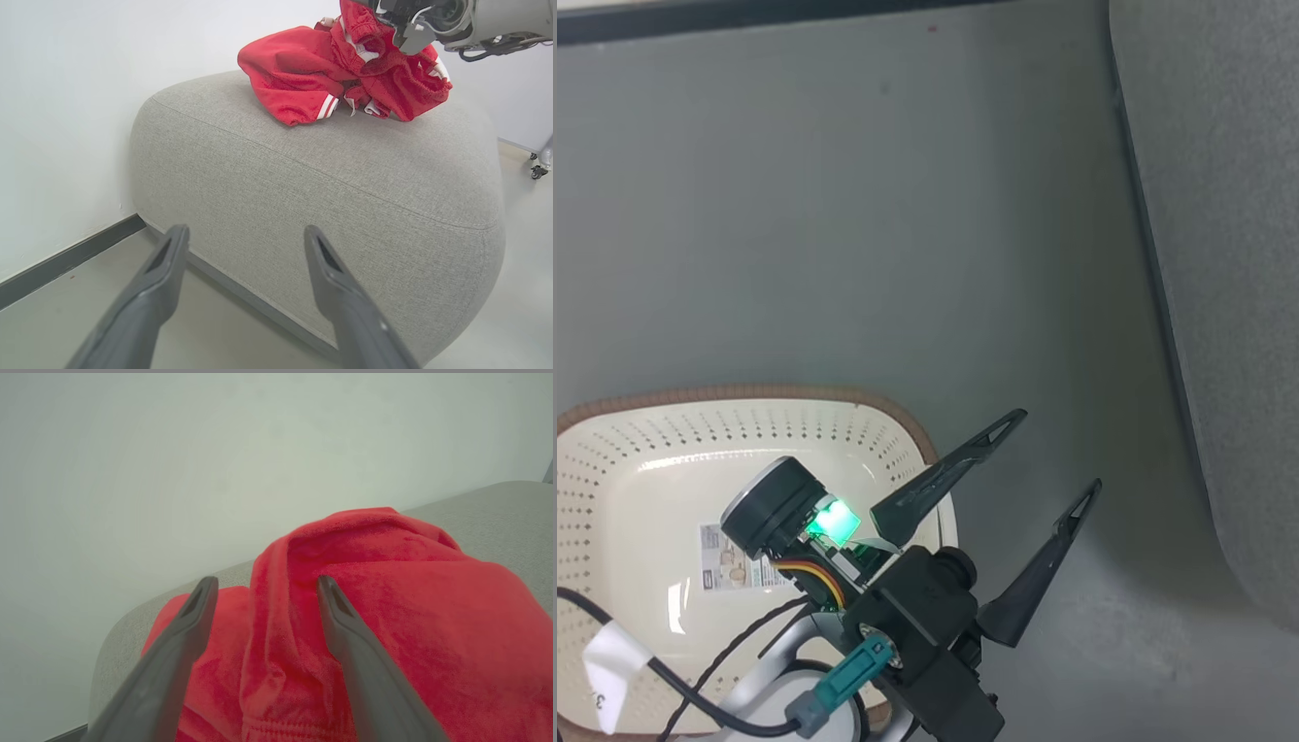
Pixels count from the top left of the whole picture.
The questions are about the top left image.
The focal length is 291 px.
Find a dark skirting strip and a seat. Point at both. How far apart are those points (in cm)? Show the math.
Dark skirting strip: pixel (11, 294), depth ≈ 49.6 cm
Seat: pixel (337, 194), depth ≈ 32.9 cm
Offset in the image plane ≈ 53.5 cm
Depth offset = 49.6 - 32.9 = 16.7 cm
Total distance = sqrt(offset in the image plane^2 + depth offset^2) = sqrt(53.5^2 + 16.7^2) = 56.0 cm
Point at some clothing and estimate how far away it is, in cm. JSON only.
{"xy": [314, 80], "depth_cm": 37.8}
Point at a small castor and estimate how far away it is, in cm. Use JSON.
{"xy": [537, 171], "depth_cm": 124.0}
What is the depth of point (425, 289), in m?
0.311
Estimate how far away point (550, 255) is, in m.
0.829
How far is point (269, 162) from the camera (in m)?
0.360
